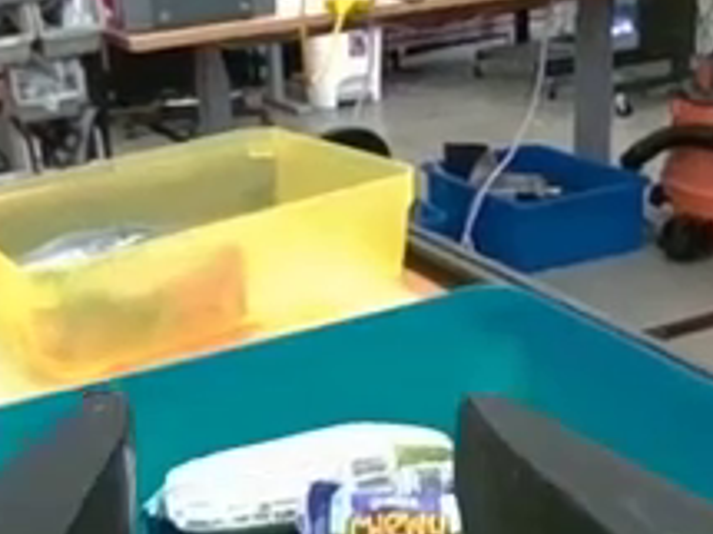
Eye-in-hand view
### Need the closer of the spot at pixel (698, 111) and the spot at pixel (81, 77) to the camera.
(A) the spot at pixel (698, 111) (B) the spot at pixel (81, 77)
B

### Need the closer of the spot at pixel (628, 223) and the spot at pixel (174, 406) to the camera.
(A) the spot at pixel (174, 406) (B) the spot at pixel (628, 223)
A

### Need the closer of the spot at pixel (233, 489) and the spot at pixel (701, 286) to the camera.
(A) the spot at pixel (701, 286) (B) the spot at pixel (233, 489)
B

